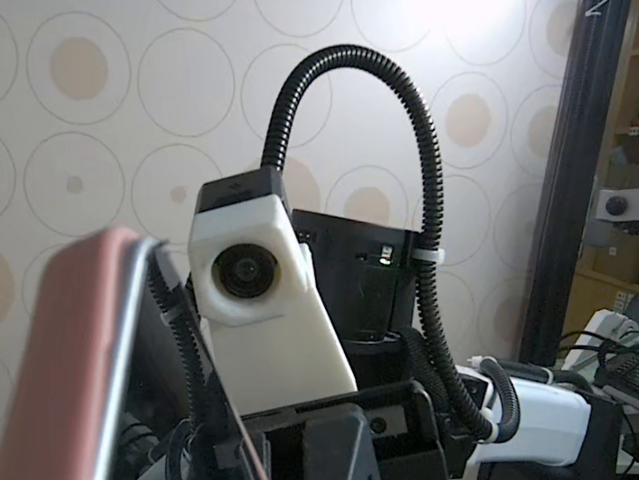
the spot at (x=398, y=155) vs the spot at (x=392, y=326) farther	the spot at (x=398, y=155)
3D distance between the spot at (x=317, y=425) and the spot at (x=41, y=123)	0.55 meters
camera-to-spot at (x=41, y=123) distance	0.63 meters
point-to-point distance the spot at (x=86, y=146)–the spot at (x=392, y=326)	0.47 meters
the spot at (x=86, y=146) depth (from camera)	0.64 meters
